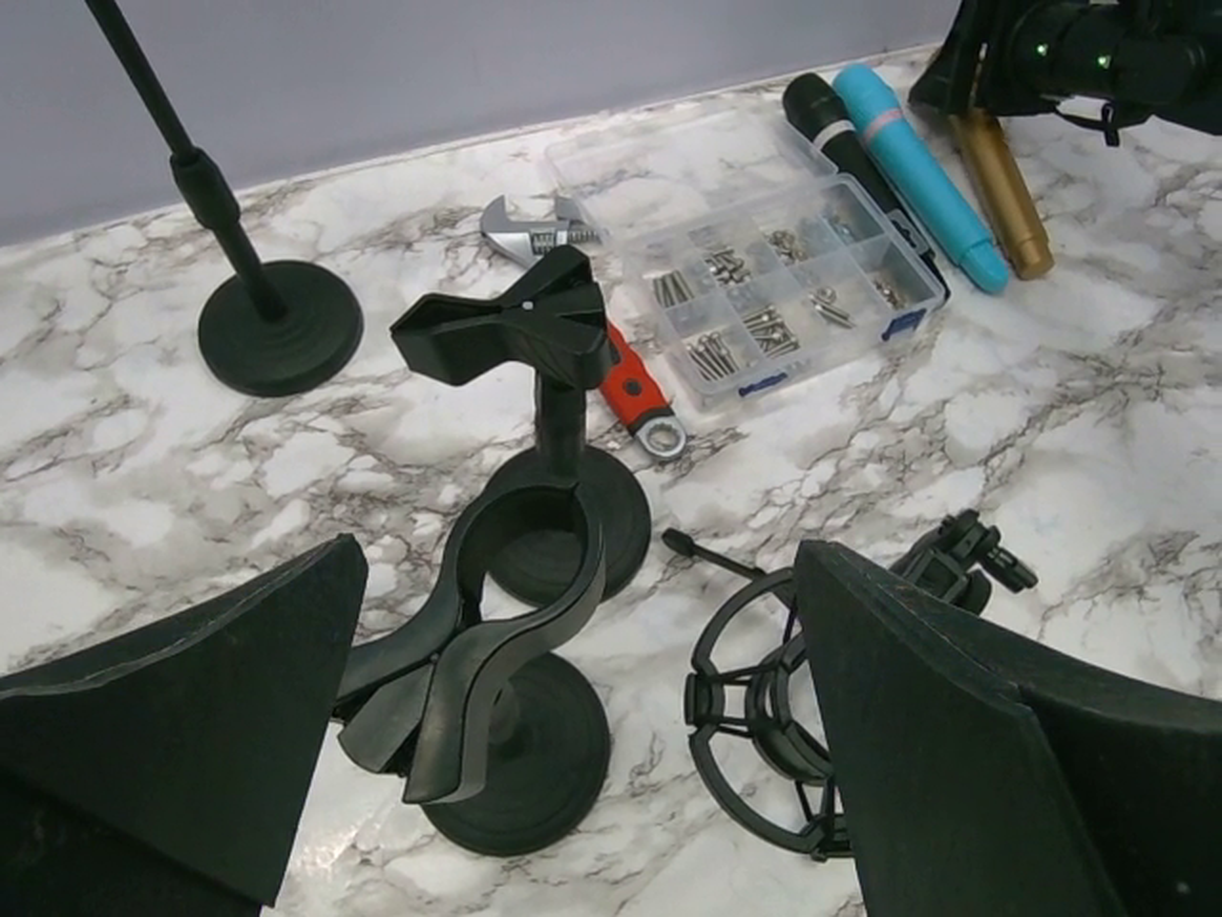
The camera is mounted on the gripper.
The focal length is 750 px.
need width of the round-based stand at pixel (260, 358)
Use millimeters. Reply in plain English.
The breadth of the round-based stand at pixel (260, 358) is about 108 millimeters.
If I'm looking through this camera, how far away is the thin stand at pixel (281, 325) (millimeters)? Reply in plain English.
Measured from the camera, the thin stand at pixel (281, 325) is 509 millimeters away.
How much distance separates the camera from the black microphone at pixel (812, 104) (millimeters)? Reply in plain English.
Along the camera's viewing axis, the black microphone at pixel (812, 104) is 612 millimeters out.
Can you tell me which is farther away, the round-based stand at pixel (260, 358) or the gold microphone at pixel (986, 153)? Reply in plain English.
In this photo, of the round-based stand at pixel (260, 358) and the gold microphone at pixel (986, 153), the more distant one is the gold microphone.
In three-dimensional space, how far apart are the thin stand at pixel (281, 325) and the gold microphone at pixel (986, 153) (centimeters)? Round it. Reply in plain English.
The thin stand at pixel (281, 325) and the gold microphone at pixel (986, 153) are 56 centimeters apart.
